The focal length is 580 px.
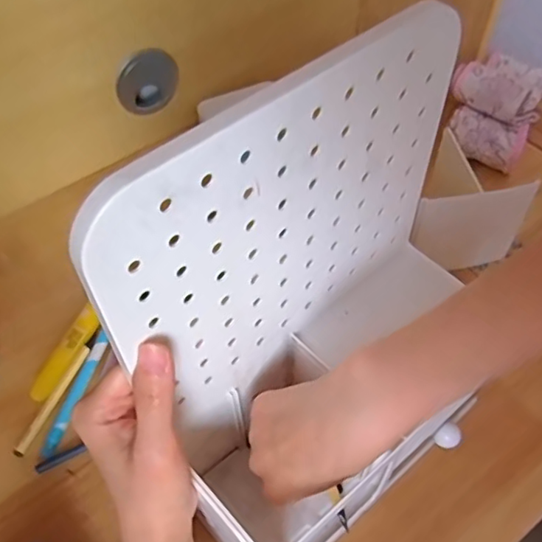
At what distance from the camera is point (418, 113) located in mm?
320

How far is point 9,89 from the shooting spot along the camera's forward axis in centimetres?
52.9

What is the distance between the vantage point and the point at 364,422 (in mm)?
300

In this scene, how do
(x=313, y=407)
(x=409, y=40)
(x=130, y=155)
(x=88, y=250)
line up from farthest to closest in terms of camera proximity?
(x=130, y=155)
(x=313, y=407)
(x=409, y=40)
(x=88, y=250)

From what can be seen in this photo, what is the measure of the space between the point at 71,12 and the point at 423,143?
0.351 meters

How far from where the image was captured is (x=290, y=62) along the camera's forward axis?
722 mm

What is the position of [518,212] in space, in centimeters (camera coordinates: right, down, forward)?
(20.3, -4.6, 48.3)

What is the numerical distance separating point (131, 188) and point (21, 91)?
1.275 ft

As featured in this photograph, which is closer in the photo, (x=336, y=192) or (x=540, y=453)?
(x=336, y=192)

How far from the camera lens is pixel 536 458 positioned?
1.397 ft

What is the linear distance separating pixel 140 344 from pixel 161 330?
0.012 metres

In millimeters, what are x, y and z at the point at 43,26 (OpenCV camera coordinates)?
(-195, -207, 516)

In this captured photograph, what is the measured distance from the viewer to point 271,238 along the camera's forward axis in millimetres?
293

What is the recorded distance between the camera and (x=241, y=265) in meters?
0.288

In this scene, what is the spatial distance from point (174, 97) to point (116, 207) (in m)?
0.447

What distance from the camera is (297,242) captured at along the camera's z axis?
31.3 cm

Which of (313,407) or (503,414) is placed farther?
(503,414)

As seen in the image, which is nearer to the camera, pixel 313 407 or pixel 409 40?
pixel 409 40

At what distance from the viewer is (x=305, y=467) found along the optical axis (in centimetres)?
31.9

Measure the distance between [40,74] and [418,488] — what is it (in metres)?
0.476

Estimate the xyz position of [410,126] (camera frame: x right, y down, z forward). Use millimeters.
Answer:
(76, -77, 325)

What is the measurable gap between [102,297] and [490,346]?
0.193 m

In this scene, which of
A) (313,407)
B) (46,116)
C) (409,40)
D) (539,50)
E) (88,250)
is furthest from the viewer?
(539,50)
